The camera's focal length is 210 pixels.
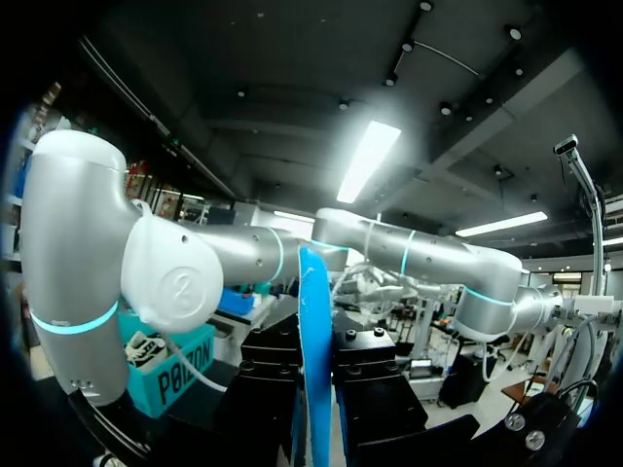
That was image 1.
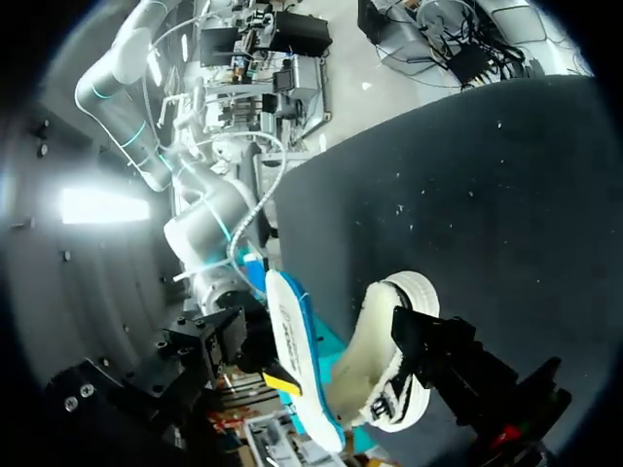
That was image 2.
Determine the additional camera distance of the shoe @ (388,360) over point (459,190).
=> 0.03 meters behind.
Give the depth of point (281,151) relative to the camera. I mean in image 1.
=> It's 3.06 meters away.
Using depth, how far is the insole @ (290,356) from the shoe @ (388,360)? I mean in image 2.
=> Straight line: 0.10 meters.
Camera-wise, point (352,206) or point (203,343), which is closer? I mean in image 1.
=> Pretty sure it's point (203,343).
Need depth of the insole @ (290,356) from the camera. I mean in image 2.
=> I'd estimate 0.15 meters.
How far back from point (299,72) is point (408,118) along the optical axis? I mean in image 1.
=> Something like 0.24 meters.
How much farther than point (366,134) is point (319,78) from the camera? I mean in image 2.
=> Close to 1.21 meters.
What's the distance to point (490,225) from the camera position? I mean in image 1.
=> It's roughly 2.55 meters from the lens.
